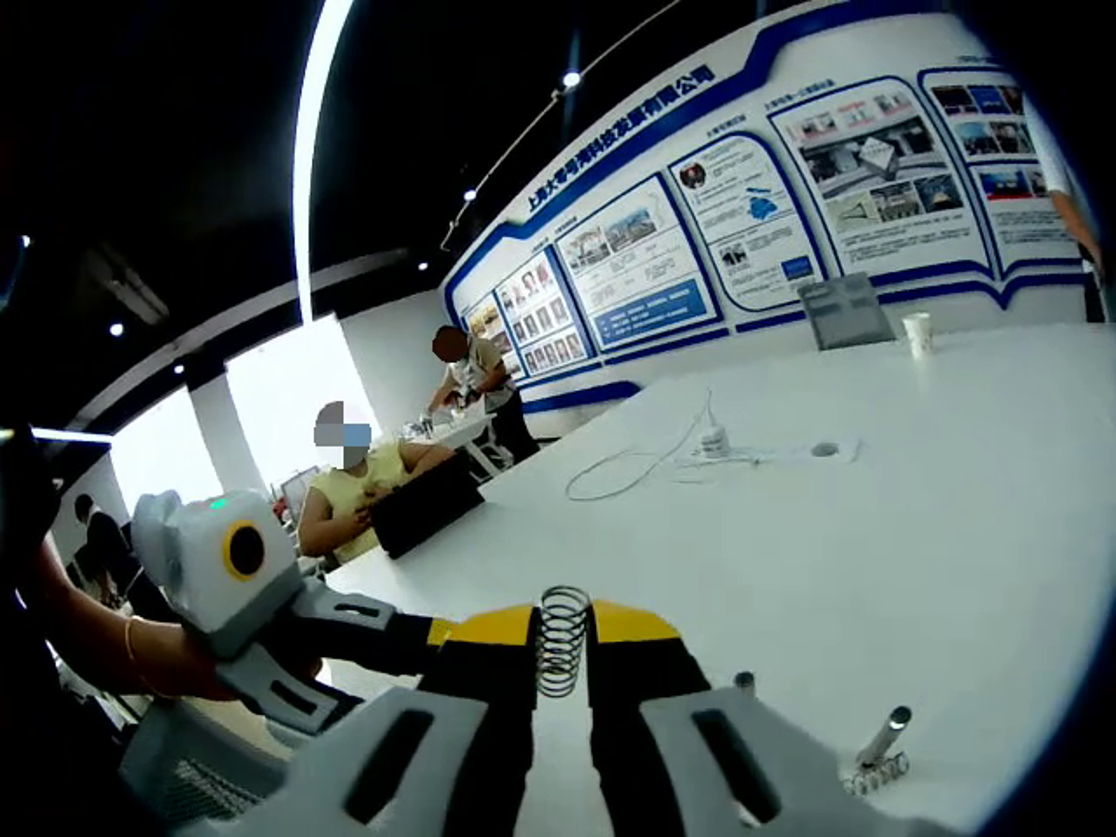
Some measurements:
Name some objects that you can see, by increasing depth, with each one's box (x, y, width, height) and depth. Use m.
white charger: [699, 424, 32, 35], 0.499 m
black laptop: [370, 452, 113, 106], 0.654 m
gray mesh chair: [799, 274, 96, 76], 1.299 m

